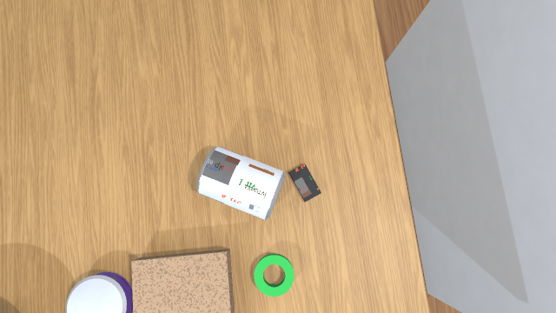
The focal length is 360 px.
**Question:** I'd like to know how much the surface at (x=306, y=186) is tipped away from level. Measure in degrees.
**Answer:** 0

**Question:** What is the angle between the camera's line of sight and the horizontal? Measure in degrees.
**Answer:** 82

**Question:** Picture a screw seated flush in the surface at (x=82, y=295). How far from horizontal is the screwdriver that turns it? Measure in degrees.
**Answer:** 90

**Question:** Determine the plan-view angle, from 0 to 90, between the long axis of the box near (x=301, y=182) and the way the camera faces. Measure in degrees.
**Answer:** 29

